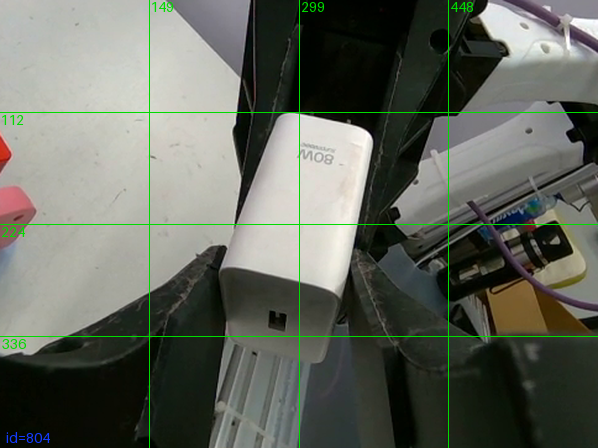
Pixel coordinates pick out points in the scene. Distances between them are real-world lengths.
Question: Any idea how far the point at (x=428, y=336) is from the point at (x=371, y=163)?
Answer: 83 mm

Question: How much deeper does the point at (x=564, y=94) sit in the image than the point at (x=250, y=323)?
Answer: 232 mm

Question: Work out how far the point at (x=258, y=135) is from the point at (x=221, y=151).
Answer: 457 mm

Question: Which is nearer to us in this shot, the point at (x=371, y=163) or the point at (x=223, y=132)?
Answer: the point at (x=371, y=163)

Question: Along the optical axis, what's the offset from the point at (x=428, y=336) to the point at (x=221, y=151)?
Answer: 521 mm

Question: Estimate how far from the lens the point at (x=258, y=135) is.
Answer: 155 mm

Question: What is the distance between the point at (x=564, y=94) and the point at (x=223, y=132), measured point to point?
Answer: 396 mm

